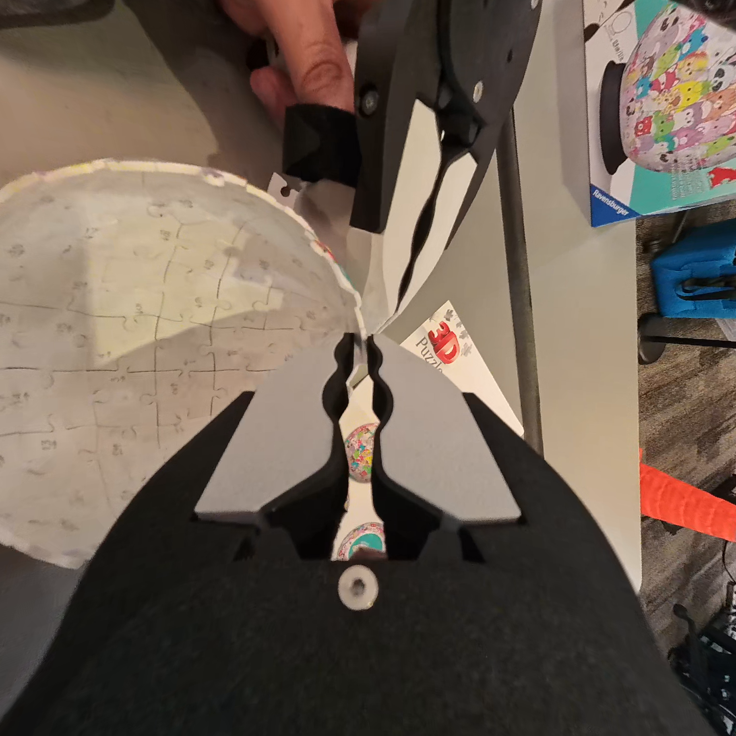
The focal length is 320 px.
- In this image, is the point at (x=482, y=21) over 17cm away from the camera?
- nope
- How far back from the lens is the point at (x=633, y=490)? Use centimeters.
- Estimated at 39.5cm.
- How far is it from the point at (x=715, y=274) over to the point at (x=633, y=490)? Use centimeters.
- My estimate is 150.0cm.
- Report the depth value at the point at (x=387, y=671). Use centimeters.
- Looks like 4.2cm.
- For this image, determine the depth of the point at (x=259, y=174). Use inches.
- The camera is 7.1in from the point at (x=259, y=174).
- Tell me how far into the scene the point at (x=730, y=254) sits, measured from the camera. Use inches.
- I'd estimate 49.6in.
